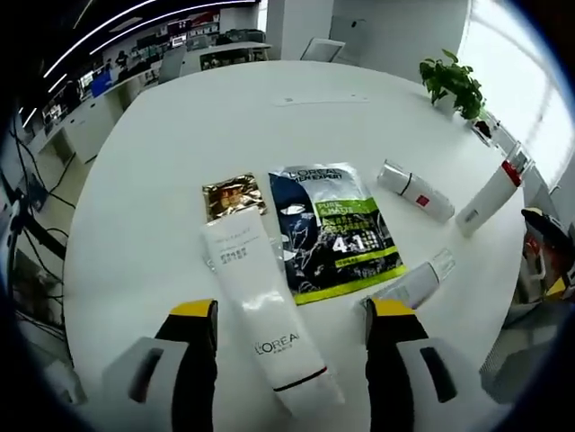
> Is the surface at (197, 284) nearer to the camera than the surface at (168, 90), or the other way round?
surface at (197, 284)
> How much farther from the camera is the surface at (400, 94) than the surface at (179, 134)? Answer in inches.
11.8
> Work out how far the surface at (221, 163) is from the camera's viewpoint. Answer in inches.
9.4
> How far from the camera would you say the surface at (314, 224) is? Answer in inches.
7.5
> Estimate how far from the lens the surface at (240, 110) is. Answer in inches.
13.1
